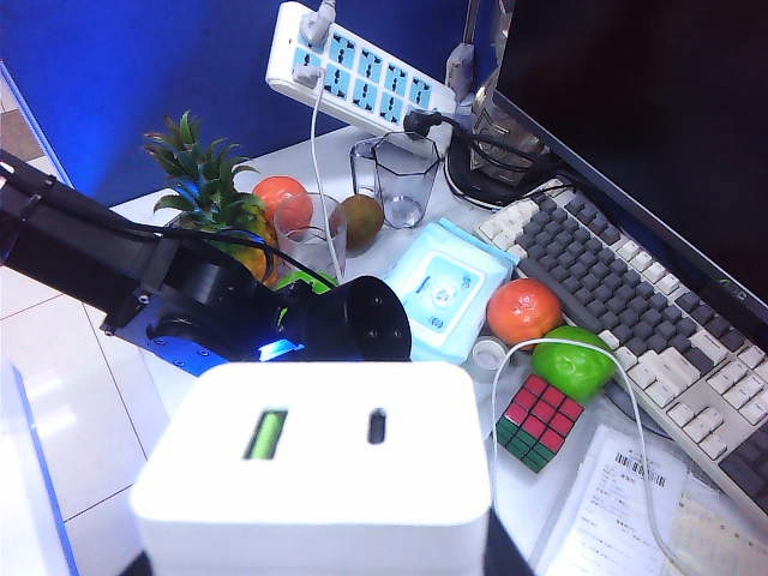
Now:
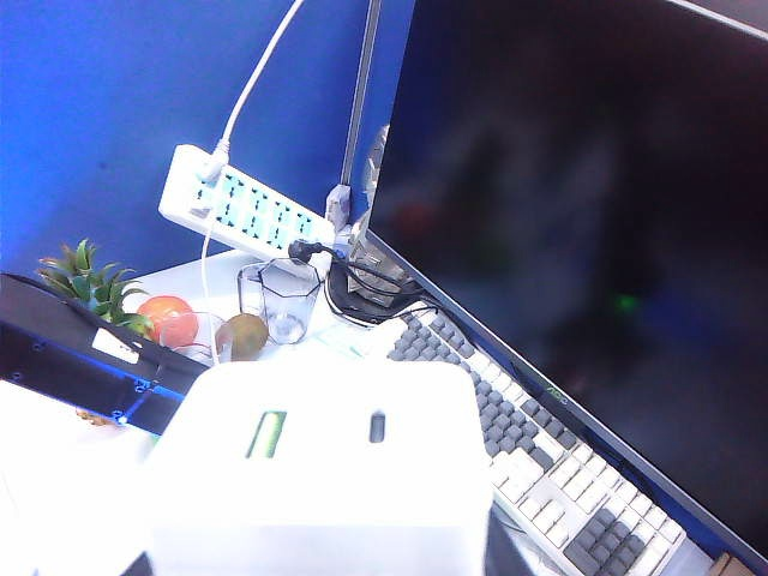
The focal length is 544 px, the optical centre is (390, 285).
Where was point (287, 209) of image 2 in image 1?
[402, 74]
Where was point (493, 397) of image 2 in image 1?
[642, 290]
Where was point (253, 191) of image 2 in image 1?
[364, 54]
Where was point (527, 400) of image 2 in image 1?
[684, 293]
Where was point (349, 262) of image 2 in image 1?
[473, 134]
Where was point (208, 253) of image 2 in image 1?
[320, 130]
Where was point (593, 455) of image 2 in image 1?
[765, 359]
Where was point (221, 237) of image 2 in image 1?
[330, 109]
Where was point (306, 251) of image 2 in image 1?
[424, 123]
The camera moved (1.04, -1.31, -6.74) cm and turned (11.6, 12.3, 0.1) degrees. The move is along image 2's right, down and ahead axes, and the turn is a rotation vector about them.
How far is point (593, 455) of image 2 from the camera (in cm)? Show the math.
Match in image 1: (765, 359)
Lens distortion: small
Without the rotation = (765, 359) rotated by (-11.6, -12.3, -0.1) degrees = (625, 460)
Disparity in x = 625 − 593 = 32 px
Pixels from centre = 625 − 390 = 235 px
Depth = (focal length × move right − pixels from centre × move ahead) ÷ disparity = (544 × 1.04 − 235 × (-6.74)) ÷ 32 = (565.76 − (-1583.9)) ÷ 32 = 2149.66 ÷ 32 = 67.2 cm
